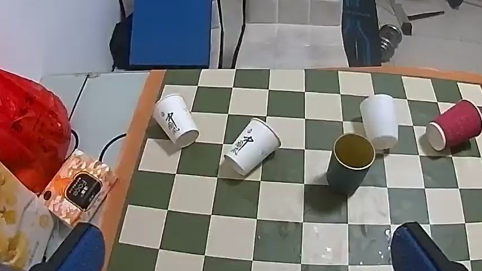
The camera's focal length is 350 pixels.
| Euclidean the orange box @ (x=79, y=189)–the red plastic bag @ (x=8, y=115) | 18.4 cm. |
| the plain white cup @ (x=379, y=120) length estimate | 11.3 cm. |
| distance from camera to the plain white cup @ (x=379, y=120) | 61.4 cm. |
